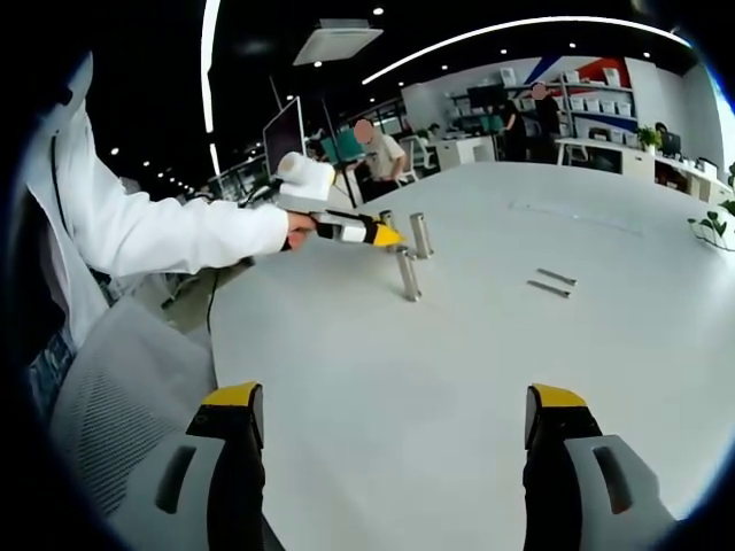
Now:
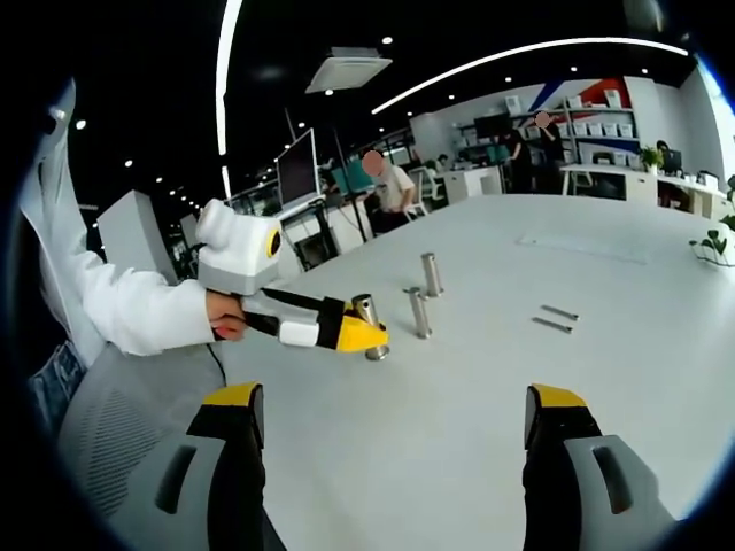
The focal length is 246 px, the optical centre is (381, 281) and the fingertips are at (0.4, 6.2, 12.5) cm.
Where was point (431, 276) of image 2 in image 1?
[420, 237]
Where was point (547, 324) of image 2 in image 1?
[543, 287]
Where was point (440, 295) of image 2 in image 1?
[430, 257]
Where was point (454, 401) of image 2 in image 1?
[445, 368]
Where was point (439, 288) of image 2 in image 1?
[429, 250]
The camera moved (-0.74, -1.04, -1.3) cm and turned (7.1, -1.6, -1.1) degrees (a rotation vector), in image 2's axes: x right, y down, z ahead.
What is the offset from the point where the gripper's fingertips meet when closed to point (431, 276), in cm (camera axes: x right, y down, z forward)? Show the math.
In image 1: (420, 237)
Lens distortion: small
Corrected for the turn = (420, 237) rotated by (-7.1, 1.6, 1.1) degrees = (427, 269)
Shift in y = 269 - 276 = -7 px, too small to triangulate
Depth ≈ 34.6 cm
Right of the camera = (x - centre x) × depth / focal length = (431 - 381) × 34.6 / 246 = 7.0 cm
Down from the camera = (y - centre y) × depth / focal length = (276 - 281) × 34.6 / 246 = -0.7 cm
From the fingertips = (right, down, depth) - fingertips = (7.0, -0.7, 34.6) - (0.4, 6.2, 12.5) = (6.6, -6.9, 22.1) cm
Between the fingers? no
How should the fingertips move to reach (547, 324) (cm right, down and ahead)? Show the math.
In image 1: (543, 287)
Lens distortion: too large to triangulate
Depth ≈ 22.8 cm
Right of the camera ≈ 18.8 cm
Down from the camera ≈ 4.9 cm
From the fingertips = (right, down, depth) - fingertips = (18.8, 4.9, 22.8) - (0.4, 6.2, 12.5) = (18.4, -1.3, 10.3) cm
Between the fingers? no
